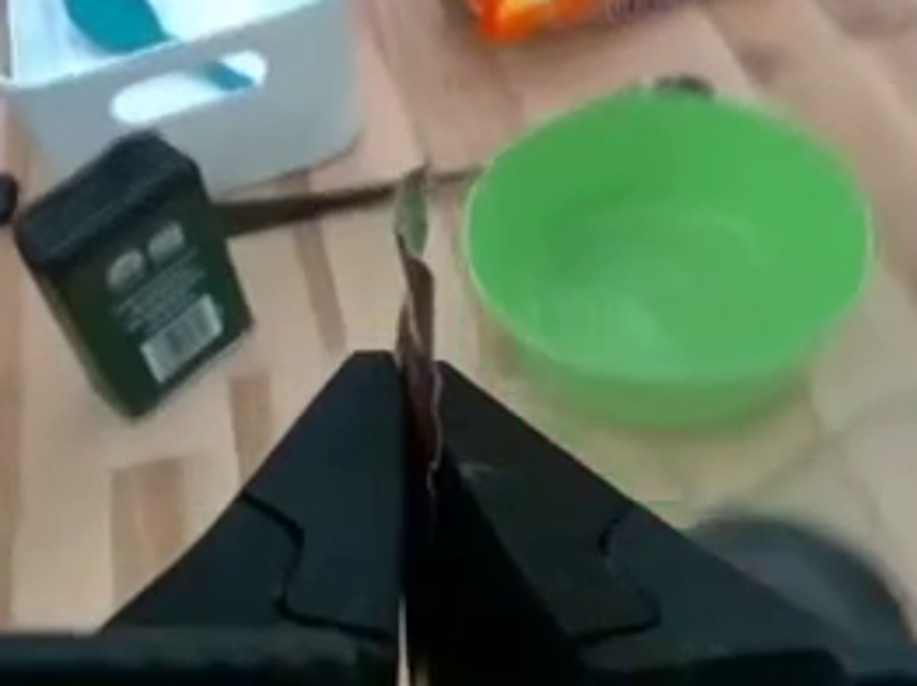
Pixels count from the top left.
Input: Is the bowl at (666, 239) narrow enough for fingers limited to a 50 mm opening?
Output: No.
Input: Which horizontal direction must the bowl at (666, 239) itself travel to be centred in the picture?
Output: Left.
